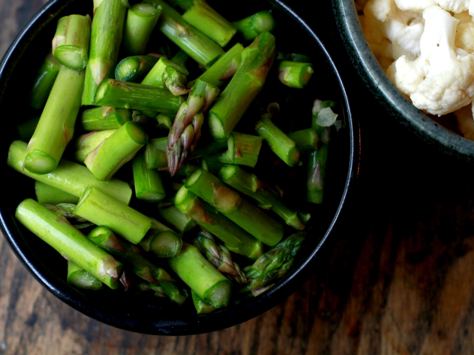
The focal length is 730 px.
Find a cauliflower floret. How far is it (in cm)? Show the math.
Position in the image: (438, 68)
Edges: (436, 6), (441, 114)
Span in the image = sqrt((441 - 436)^2 + (114 - 6)^2) = 108 px
Real span ≈ 4.0 cm
Depth = focal length * real span / span in the image = 730 * 4.0 / 108 = 27.0 cm
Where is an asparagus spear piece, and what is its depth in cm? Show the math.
Position in the image: (68, 175)
Edges: (8, 156), (130, 196)
Span in the image = sqrt((130 - 8)^2 + (196 - 156)^2) = 128 px
Real span ≈ 5.0 cm
Depth = focal length * real span / span in the image = 730 * 5.0 / 128 = 28.5 cm
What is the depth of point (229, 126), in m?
0.271
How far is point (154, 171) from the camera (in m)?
0.279
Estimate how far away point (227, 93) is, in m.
0.274
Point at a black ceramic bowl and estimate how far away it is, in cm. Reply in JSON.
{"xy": [15, 112], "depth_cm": 30.4}
